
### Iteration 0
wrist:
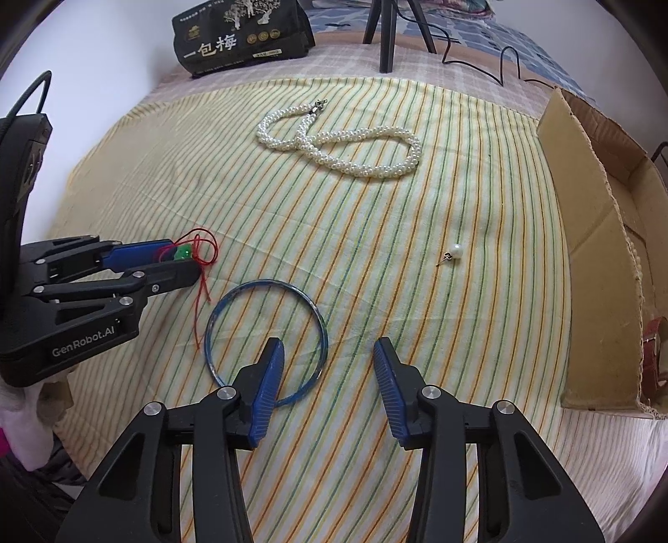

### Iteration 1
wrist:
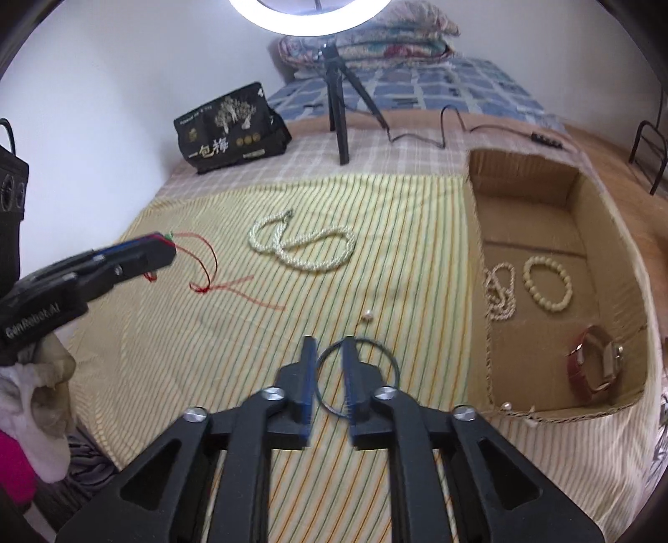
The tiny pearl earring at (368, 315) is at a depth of twenty-two centimetres.
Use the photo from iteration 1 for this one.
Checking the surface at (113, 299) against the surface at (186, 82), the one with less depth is the surface at (113, 299).
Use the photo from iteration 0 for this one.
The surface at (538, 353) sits ten centimetres from the camera.
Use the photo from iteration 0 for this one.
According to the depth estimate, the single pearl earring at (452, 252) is thirteen centimetres from the camera.
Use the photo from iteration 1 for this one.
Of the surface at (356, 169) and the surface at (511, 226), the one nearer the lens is the surface at (511, 226).
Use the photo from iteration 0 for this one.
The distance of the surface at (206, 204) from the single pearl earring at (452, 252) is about seventeen centimetres.
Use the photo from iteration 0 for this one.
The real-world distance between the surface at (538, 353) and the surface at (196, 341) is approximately twenty centimetres.
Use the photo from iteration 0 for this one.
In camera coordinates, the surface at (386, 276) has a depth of thirteen centimetres.
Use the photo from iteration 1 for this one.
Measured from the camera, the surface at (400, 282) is twenty-three centimetres away.
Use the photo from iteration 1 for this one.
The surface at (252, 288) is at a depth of twenty-seven centimetres.
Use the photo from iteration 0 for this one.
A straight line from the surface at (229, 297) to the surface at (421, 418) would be twelve centimetres long.
